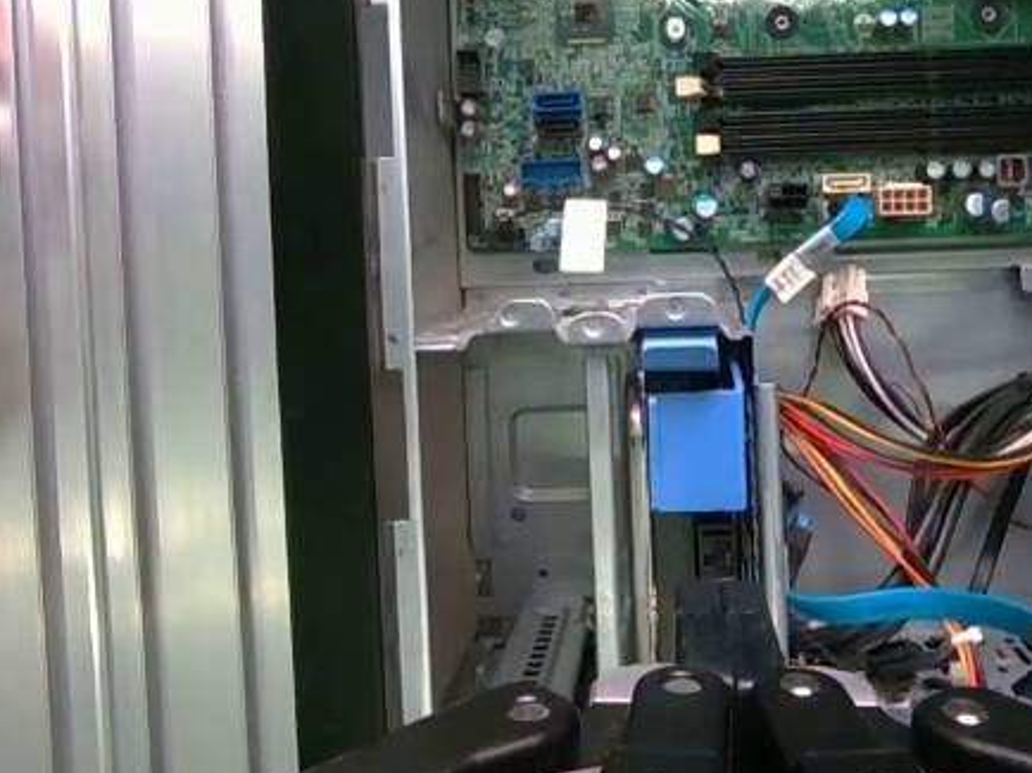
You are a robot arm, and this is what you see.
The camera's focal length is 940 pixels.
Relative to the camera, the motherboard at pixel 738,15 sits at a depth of 345 millimetres.
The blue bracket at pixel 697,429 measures 21 millimetres across.
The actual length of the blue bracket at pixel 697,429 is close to 40 millimetres.
